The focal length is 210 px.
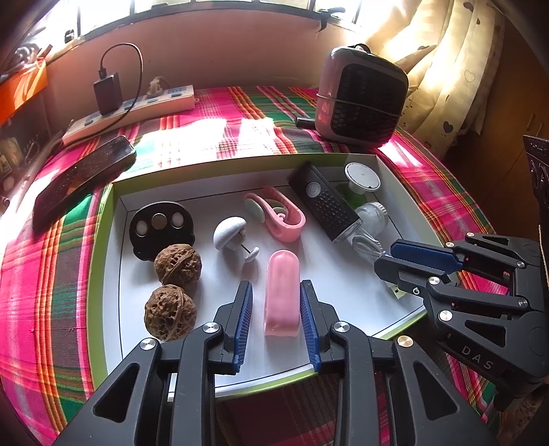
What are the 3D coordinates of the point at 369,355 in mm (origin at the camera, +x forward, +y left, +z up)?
(60, -34, -43)

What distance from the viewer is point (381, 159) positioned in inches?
9.96

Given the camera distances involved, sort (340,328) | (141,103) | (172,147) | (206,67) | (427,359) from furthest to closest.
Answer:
(206,67)
(141,103)
(172,147)
(340,328)
(427,359)

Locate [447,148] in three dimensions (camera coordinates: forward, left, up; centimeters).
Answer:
(62.7, -74.4, 36.6)

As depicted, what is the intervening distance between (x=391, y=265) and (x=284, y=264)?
0.072m

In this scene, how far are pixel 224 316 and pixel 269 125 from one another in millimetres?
253

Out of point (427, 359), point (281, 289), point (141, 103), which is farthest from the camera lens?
point (141, 103)

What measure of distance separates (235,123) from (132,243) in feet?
0.695

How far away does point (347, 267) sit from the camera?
0.490 feet

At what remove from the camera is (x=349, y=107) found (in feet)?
0.681

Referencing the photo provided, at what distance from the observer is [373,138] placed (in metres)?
0.240

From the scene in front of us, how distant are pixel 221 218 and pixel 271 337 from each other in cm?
9.3

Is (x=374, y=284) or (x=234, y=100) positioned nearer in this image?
(x=374, y=284)

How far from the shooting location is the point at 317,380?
0.102 metres

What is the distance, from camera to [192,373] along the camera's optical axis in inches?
2.09

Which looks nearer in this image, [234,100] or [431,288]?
[431,288]

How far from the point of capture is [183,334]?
0.096 m

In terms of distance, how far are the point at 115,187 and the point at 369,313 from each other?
209 millimetres

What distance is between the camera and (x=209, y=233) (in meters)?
0.150

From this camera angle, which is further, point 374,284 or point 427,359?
point 374,284

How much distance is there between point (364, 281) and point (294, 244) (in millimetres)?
59

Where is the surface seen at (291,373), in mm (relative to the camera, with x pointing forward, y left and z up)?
(103, -10, -81)

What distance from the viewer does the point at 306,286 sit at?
11.1 centimetres
